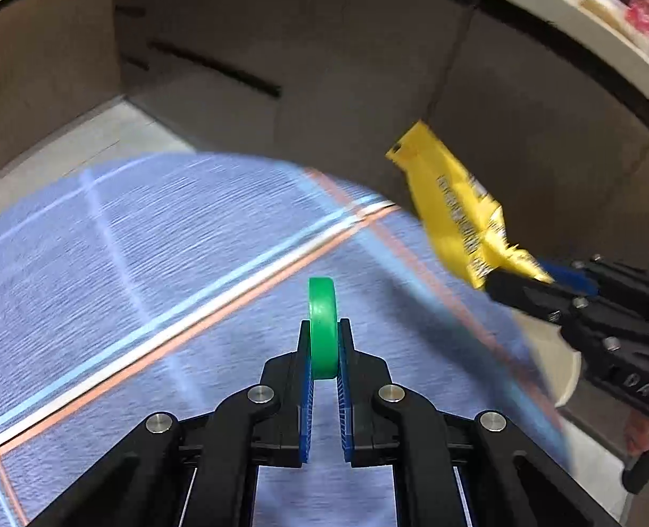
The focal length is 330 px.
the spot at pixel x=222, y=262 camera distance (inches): 7
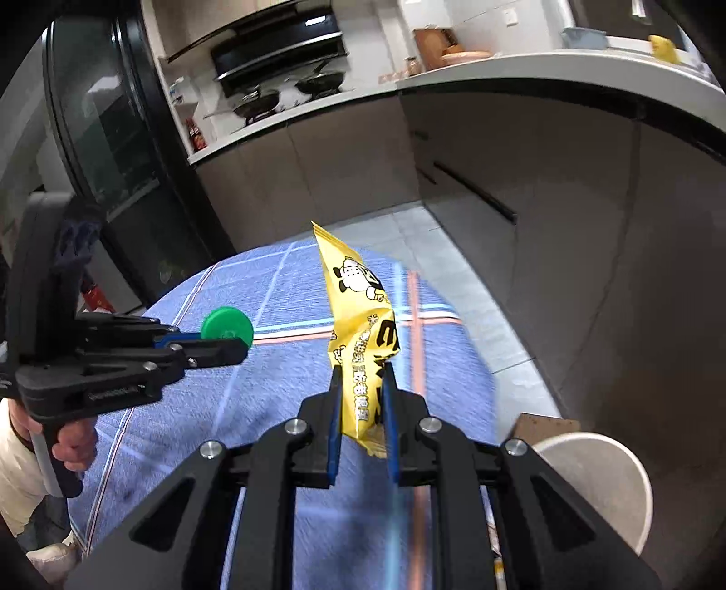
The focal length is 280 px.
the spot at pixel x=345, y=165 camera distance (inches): 57
